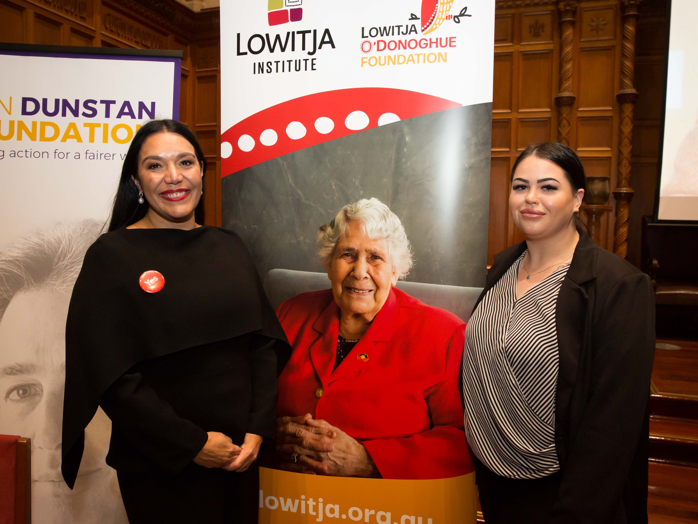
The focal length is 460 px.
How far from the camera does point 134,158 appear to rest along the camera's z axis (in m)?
1.29

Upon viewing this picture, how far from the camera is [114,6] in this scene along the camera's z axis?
492cm

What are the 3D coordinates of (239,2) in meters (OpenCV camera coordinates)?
(-0.42, -0.98, 1.74)

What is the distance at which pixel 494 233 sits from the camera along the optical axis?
5641 mm

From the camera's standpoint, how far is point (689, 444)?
270 centimetres

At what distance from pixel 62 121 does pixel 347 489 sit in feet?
5.66

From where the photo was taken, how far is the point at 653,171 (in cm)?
523

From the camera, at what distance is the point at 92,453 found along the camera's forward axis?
1.79 m

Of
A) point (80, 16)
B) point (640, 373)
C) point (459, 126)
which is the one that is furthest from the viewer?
point (80, 16)

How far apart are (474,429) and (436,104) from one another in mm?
1087

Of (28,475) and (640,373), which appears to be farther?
(28,475)

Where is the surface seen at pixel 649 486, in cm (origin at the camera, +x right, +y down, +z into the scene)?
(164, 122, 251)

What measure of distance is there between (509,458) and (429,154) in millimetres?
1004

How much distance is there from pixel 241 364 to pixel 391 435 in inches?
25.0

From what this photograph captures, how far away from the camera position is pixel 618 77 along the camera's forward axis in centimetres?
510

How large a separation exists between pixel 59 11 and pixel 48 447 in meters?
4.29

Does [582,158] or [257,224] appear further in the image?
[582,158]

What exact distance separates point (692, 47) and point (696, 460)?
3.59 m

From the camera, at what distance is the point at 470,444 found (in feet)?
4.63

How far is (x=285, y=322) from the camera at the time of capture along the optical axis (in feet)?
5.84

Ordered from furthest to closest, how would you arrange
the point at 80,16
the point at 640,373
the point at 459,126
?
1. the point at 80,16
2. the point at 459,126
3. the point at 640,373

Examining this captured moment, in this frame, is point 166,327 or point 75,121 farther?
point 75,121

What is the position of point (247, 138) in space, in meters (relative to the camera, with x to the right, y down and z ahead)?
(-0.40, -0.48, 1.79)
